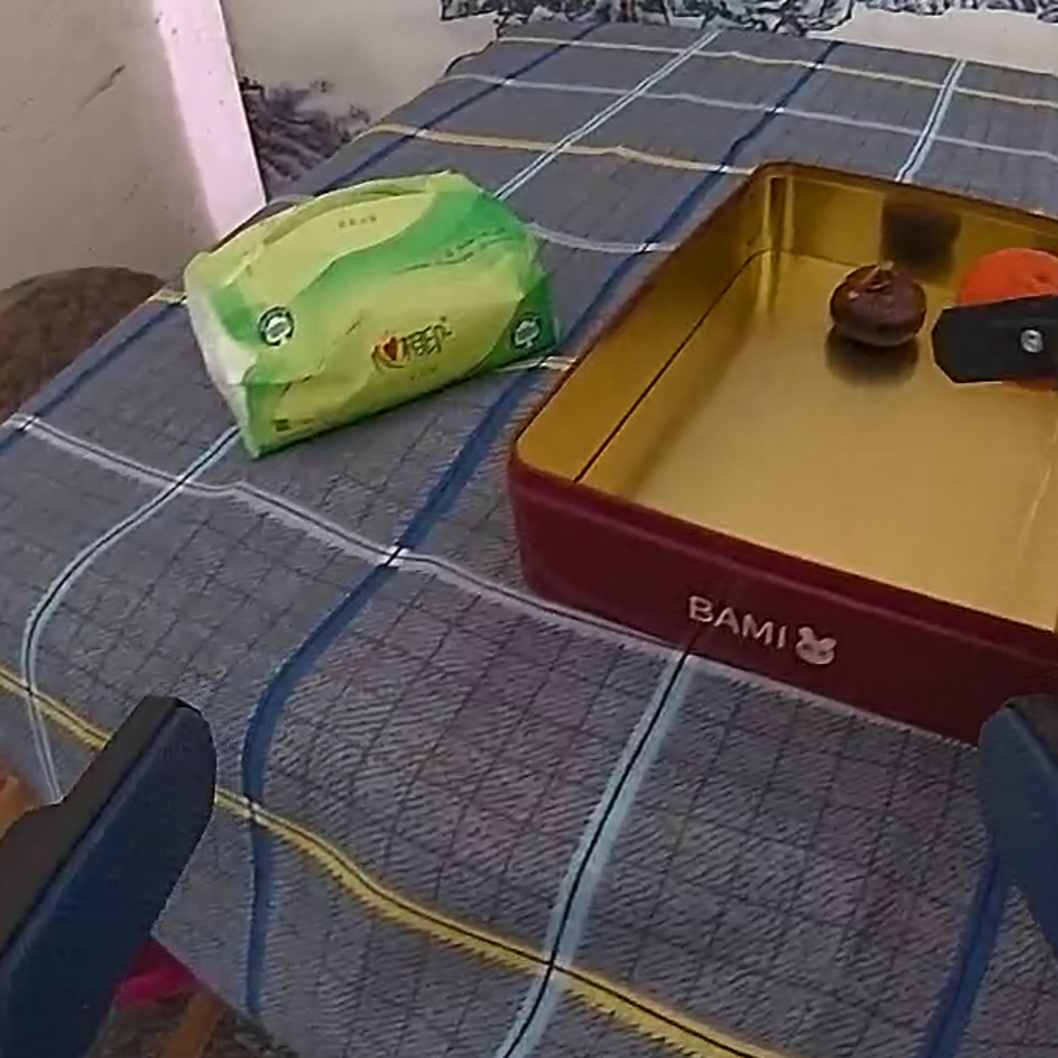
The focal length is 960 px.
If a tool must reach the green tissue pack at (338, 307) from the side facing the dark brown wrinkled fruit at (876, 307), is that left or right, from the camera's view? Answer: right
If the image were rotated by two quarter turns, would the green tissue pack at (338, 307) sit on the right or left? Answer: right
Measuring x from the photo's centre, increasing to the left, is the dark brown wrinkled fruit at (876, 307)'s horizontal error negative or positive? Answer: negative
